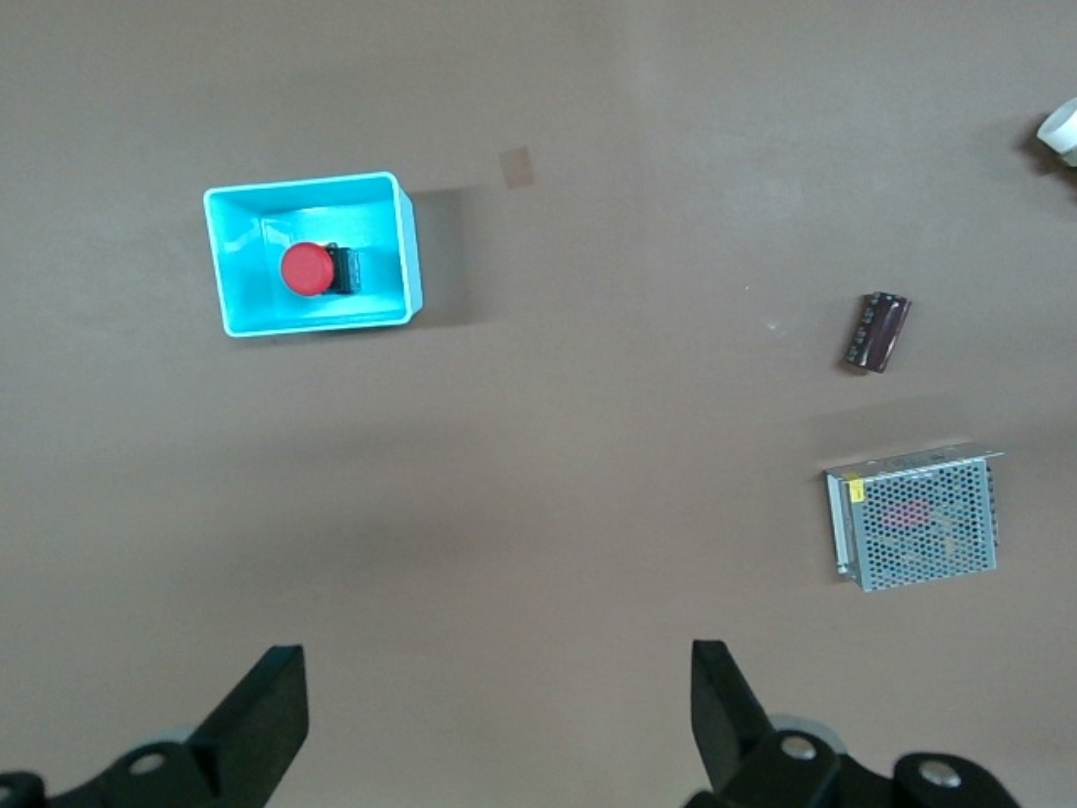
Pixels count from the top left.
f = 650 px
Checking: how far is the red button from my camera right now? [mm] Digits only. 470
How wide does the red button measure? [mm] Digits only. 37
